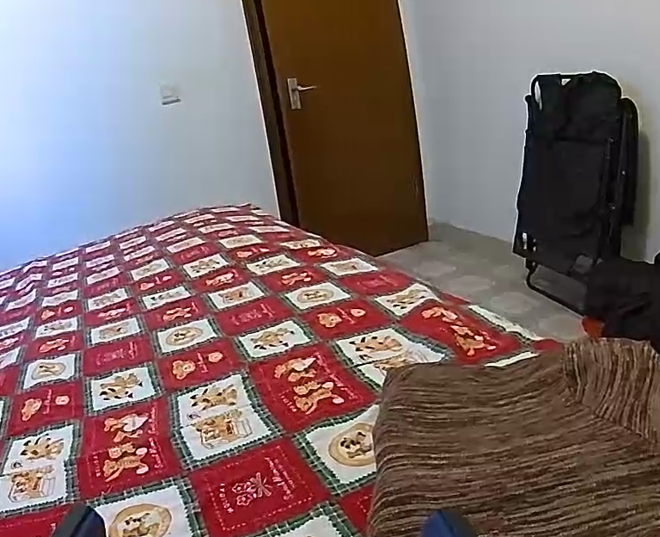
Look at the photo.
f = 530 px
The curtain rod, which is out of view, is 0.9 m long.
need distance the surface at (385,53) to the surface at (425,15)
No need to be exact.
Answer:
0.3 meters
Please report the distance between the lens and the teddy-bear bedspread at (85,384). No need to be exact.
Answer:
0.6 meters
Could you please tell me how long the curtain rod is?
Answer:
The curtain rod is 0.9 m long.
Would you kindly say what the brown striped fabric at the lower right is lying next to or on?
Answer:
The patchwork-patterned bedspread
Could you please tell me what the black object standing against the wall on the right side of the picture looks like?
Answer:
A folded chair or cot
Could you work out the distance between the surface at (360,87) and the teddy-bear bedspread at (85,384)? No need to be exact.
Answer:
2.4 meters
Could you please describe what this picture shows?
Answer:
The picture shows a bedroom with a bed under a red and white patterned cover, a brown striped fabric item in the foreground, a closed brown door, and a black folded item leaning by a pale wall.
